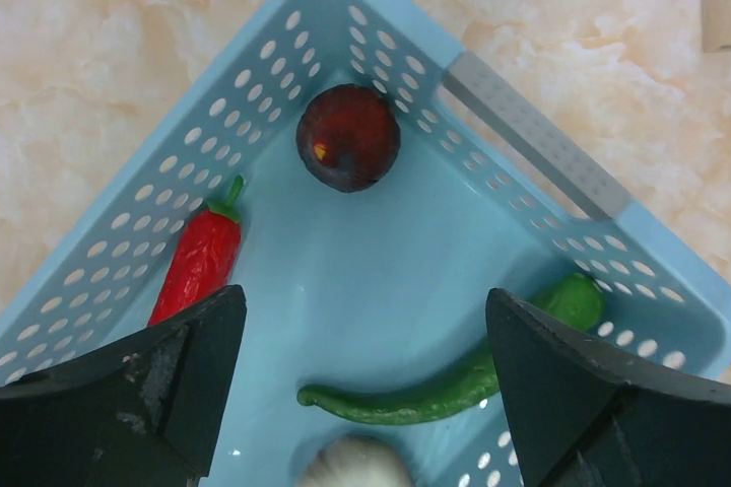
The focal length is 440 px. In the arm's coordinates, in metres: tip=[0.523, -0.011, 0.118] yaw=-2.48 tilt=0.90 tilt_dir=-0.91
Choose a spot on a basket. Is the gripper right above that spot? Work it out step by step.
Basket: at (371, 266)
Where the gripper would land: (360, 283)
Gap right in the image ≈ 0.006 m
Gap up in the image ≈ 0.009 m
Image right, in the arm's axes = (cos(yaw), sin(yaw)) = (cos(-2.48), sin(-2.48)) = (-0.789, -0.614)
Image up, in the arm's axes = (-sin(yaw), cos(yaw)) = (0.614, -0.789)
Move = gap right × image right + gap up × image up = 0.006 × (-0.789, -0.614) + 0.009 × (0.614, -0.789) = (0.001, -0.011) m
Goal = tip + move = (0.523, -0.011) + (0.001, -0.011) = (0.524, -0.022) m
Distance to move = √(0.001² + (-0.011)²) = 0.011 m
Lined up (within 0.02 m)? 0.011 < 0.02, so yes
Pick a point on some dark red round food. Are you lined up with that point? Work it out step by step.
Dark red round food: at (346, 126)
Where the gripper would land: (360, 283)
Gap right in the image ≈ -0.007 m
Gap up in the image ≈ 0.071 m
Image right, in the arm's axes = (cos(yaw), sin(yaw)) = (cos(-2.48), sin(-2.48)) = (-0.789, -0.614)
Image up, in the arm's axes = (-sin(yaw), cos(yaw)) = (0.614, -0.789)
Move = gap right × image right + gap up × image up = -0.007 × (-0.789, -0.614) + 0.071 × (0.614, -0.789) = (0.049, -0.052) m
Goal = tip + move = (0.523, -0.011) + (0.049, -0.052) = (0.572, -0.063) m
Distance to move = √(0.049² + (-0.052)²) = 0.071 m
Lined up (within 0.02 m)? 0.071 ≥ 0.02, so no
